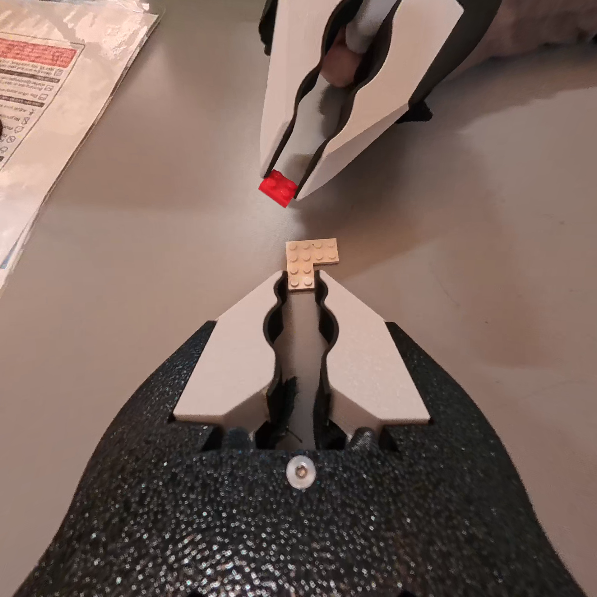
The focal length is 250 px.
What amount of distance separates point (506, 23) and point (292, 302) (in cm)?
25.8

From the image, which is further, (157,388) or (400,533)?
(157,388)

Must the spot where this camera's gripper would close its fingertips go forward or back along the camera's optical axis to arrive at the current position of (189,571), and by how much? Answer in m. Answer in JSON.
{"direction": "back", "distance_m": 0.114}

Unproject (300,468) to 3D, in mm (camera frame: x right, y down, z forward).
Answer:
(0, 35, 52)

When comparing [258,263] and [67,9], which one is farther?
[67,9]

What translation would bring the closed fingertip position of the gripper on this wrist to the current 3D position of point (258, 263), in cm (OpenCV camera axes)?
(-2.5, -0.7, 0.6)

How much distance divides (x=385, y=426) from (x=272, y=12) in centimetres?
18.3

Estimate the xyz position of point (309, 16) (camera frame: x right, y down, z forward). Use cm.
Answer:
(0.4, -11.2, 9.9)

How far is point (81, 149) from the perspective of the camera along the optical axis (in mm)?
188

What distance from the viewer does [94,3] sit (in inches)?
9.33

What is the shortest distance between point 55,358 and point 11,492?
0.214ft

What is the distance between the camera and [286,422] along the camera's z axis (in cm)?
13.1

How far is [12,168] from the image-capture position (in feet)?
0.603

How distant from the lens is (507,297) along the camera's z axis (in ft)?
0.484

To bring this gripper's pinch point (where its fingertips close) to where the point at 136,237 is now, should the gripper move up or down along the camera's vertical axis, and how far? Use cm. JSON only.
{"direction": "up", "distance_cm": 2.5}

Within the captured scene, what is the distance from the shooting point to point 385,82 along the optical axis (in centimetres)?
10.9

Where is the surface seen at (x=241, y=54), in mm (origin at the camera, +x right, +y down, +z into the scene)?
(-49, -209, 215)

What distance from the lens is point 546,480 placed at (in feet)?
0.395

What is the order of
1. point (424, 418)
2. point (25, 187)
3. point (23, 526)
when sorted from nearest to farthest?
1. point (424, 418)
2. point (23, 526)
3. point (25, 187)

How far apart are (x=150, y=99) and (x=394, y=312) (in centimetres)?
24.9

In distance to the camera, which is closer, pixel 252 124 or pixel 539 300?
pixel 539 300

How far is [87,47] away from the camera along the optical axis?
21.9 centimetres

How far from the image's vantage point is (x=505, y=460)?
0.056 meters

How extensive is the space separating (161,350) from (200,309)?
3.1 centimetres

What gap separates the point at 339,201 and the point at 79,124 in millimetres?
211

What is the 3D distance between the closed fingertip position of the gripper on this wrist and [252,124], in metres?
0.129

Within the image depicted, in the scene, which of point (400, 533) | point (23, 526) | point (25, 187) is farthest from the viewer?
point (25, 187)
